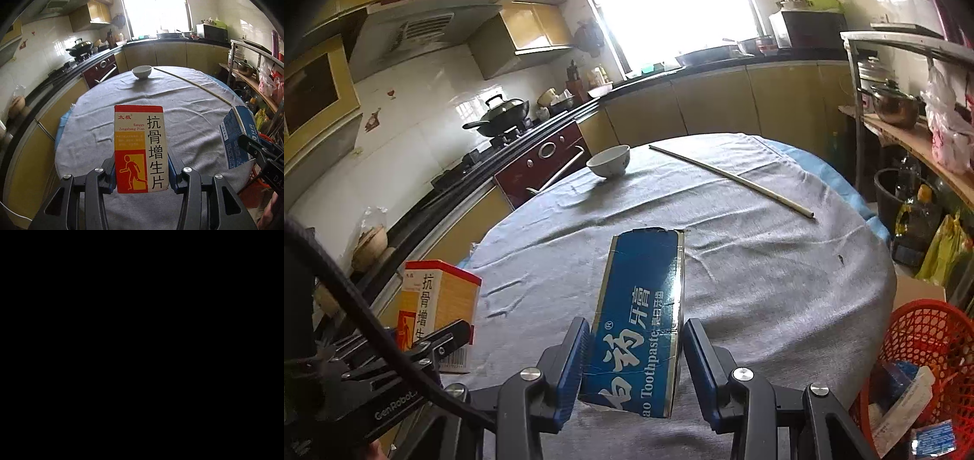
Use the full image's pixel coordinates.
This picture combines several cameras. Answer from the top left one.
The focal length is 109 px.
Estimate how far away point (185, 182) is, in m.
0.068
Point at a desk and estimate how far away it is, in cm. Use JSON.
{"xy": [186, 113], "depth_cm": 34.5}
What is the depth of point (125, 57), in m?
1.337
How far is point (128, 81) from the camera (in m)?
0.610
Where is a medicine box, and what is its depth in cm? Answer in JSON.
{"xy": [141, 148], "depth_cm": 9.0}
